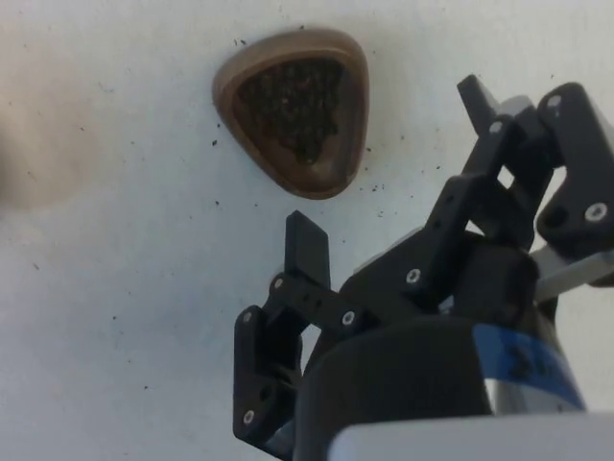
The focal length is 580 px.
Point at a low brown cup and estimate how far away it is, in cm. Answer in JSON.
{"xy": [320, 180], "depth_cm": 32.6}
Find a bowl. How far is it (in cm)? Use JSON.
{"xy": [291, 95], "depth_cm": 29.6}
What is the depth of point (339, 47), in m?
0.264
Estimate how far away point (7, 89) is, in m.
0.297
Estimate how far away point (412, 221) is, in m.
0.367
